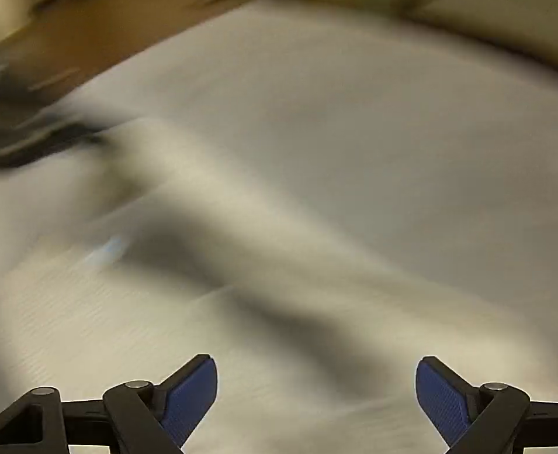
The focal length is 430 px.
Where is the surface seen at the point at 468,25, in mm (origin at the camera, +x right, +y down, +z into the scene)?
(624, -710, 1296)

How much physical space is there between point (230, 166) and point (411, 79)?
24.4 centimetres

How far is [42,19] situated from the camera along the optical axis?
142.22 inches

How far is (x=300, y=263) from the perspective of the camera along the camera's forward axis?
32.7 cm

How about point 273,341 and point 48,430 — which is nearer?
point 48,430

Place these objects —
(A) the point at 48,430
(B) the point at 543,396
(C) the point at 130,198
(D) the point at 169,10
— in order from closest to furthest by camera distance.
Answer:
(A) the point at 48,430 < (B) the point at 543,396 < (C) the point at 130,198 < (D) the point at 169,10

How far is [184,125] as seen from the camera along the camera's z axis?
506mm

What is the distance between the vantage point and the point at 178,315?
1.034 feet

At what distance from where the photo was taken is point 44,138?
0.885 feet

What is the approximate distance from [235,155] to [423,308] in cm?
24.8

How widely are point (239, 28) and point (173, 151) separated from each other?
359 mm

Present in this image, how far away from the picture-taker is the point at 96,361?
30.1cm

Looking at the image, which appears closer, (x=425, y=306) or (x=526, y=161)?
(x=425, y=306)

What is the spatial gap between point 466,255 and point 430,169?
102 millimetres

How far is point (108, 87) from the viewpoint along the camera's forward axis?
2.130 feet

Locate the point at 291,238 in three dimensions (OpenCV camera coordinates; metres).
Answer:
(0.010, 0.009, 0.346)

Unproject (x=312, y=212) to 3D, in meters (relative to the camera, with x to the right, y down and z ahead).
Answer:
(0.027, -0.012, 0.362)

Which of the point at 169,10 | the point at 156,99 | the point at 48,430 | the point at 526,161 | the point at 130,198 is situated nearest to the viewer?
the point at 48,430

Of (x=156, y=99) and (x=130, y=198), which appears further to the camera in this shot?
(x=156, y=99)

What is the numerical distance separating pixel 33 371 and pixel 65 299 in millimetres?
72

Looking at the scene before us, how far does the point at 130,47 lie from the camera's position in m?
2.150

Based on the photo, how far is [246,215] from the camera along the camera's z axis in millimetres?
375

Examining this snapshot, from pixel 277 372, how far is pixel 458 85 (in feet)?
1.277
